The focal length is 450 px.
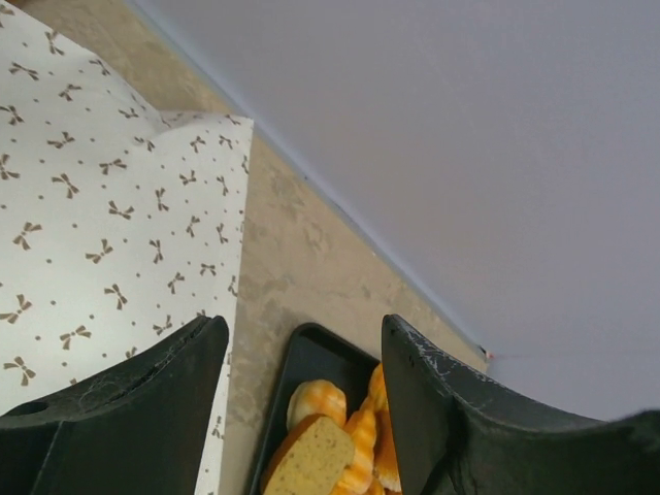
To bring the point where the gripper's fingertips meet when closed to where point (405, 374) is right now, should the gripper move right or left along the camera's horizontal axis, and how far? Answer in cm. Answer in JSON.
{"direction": "right", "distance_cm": 2.8}

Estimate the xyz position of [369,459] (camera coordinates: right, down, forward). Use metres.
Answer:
(0.046, 0.248, 0.515)

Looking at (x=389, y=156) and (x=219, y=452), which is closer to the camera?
(x=219, y=452)

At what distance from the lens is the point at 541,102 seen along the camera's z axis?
17.48 inches

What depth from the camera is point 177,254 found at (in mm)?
346

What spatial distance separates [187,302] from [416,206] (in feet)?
1.240

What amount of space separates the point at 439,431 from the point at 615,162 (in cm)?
50.5

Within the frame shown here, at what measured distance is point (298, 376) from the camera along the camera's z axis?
53.9 cm

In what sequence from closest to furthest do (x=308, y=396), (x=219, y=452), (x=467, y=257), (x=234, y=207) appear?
(x=219, y=452), (x=234, y=207), (x=308, y=396), (x=467, y=257)

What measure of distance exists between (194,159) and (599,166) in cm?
42.3

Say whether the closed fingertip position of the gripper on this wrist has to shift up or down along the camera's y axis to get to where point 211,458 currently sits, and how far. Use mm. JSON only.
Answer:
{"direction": "down", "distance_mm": 145}

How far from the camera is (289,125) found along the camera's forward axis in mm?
575

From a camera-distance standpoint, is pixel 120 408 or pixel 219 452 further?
pixel 219 452

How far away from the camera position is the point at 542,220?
22.70 inches

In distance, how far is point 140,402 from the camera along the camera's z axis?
0.080m

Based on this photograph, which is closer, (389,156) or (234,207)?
(234,207)

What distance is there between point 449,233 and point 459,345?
334 mm

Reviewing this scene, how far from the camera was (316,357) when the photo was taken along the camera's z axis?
567 millimetres

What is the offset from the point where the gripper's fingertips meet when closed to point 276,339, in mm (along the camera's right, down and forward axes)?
(-54, 85, 382)

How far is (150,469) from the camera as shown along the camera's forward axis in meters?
0.084

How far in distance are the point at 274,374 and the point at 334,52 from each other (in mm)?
365

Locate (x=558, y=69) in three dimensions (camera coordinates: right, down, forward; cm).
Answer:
(21.1, -16.4, 41.2)

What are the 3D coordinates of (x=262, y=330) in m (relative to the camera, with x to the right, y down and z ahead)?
(-0.079, 0.097, 0.517)

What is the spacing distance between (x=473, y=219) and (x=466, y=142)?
0.137 m

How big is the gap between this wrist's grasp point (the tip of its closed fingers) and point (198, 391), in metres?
0.042

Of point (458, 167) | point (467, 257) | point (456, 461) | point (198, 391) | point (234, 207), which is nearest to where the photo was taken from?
point (456, 461)

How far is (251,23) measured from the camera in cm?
47.0
